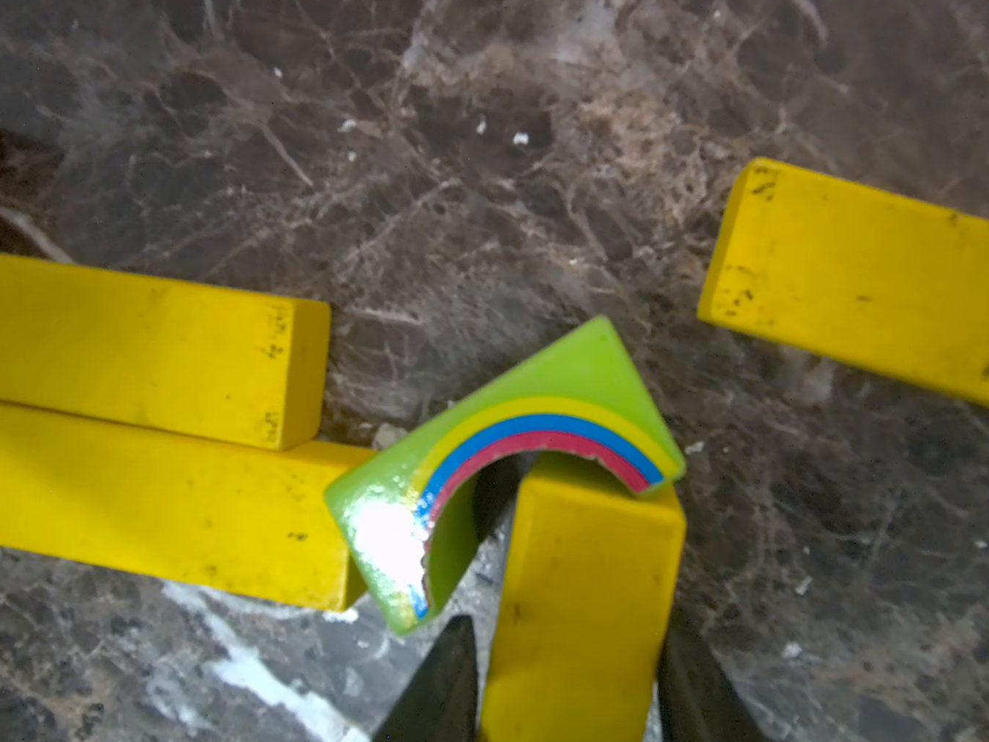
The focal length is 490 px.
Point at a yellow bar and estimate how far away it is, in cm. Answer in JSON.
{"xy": [581, 566], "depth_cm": 8.2}
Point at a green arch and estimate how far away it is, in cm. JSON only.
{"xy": [562, 370], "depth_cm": 8.1}
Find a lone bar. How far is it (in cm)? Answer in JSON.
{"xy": [976, 308], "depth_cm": 8.9}
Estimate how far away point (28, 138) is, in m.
0.12
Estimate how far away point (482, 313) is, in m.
0.11
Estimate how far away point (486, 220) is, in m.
0.11
